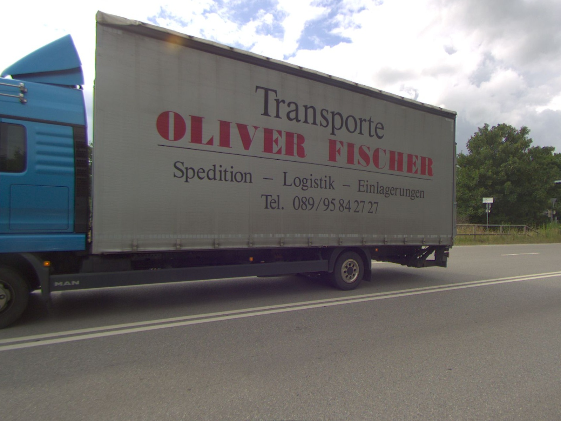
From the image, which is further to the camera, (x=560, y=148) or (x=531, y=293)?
(x=560, y=148)

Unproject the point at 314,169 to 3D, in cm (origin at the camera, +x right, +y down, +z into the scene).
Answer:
(63, -72, 631)

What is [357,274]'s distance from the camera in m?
8.31

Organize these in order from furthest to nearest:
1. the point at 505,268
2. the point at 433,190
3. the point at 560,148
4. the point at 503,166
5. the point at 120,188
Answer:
the point at 560,148, the point at 503,166, the point at 505,268, the point at 433,190, the point at 120,188

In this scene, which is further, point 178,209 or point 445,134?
point 445,134

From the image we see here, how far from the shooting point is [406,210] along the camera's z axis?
24.4 feet

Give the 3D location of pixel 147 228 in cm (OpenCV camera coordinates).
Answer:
(-193, 26, 505)

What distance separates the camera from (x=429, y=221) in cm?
779

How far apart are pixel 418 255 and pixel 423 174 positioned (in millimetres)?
2609

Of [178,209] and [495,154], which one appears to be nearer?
[178,209]

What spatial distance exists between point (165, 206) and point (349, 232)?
3460 mm

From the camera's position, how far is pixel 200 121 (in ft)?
17.2

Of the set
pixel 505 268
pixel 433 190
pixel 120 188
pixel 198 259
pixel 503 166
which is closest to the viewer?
pixel 120 188

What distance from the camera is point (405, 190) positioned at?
24.5ft

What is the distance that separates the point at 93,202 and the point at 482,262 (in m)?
11.1

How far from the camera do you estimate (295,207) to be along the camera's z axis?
6.06 meters

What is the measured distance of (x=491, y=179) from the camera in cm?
2972

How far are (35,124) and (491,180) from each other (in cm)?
3367

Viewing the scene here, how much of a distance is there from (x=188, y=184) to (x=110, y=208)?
109cm

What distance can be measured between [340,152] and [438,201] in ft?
10.0

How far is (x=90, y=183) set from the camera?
15.5 feet

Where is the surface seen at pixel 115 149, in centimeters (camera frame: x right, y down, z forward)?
(-225, -79, 478)

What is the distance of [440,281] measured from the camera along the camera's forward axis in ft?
25.1
